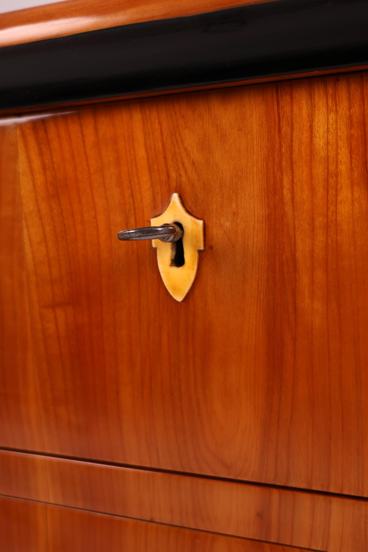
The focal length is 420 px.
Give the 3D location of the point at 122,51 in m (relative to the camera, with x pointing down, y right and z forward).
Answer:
(-0.12, -0.03, 0.23)

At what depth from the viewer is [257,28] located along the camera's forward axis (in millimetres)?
202

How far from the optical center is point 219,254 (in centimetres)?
25

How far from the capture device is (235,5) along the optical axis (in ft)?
0.68

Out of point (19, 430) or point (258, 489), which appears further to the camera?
point (19, 430)

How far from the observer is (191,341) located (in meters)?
0.26

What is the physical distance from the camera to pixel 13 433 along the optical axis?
31 centimetres

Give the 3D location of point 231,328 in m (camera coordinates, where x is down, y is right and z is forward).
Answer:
(0.03, 0.03, 0.25)

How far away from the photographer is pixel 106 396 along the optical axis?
0.28 metres

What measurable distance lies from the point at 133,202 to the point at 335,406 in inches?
6.7

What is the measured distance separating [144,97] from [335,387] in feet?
0.66

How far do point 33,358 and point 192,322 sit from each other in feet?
0.41

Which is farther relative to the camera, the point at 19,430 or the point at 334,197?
the point at 19,430

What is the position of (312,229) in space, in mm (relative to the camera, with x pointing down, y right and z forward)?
(-26, 71, 233)

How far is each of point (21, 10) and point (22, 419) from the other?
10.7 inches

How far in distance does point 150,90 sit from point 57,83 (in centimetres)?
6

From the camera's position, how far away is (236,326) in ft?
0.83

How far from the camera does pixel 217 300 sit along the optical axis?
0.83ft

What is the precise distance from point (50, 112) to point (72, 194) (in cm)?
5

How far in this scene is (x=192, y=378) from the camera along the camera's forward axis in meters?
0.26
